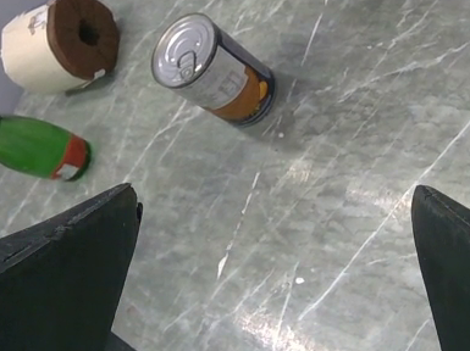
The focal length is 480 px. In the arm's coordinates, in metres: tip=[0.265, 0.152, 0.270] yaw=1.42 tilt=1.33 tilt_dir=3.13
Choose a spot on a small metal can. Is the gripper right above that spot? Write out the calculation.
Small metal can: at (200, 63)
Spot straight below the gripper: (463, 283)
Offset right in the picture ≈ -0.170 m
Offset up in the picture ≈ 0.182 m
Picture right, in the arm's axes = (cos(yaw), sin(yaw)) = (cos(1.42), sin(1.42)) = (0.150, 0.989)
Picture up, in the arm's axes = (-sin(yaw), cos(yaw)) = (-0.989, 0.150)
Move = offset right · picture right + offset up · picture up = -0.170 · (0.150, 0.989) + 0.182 · (-0.989, 0.150) = (-0.205, -0.141) m
New position = tip + move = (0.265, 0.152) + (-0.205, -0.141) = (0.060, 0.011) m
Length of the move = √((-0.205)² + (-0.141)²) = 0.249 m
Lined up (within 0.02 m)? 0.249 ≥ 0.02, so no
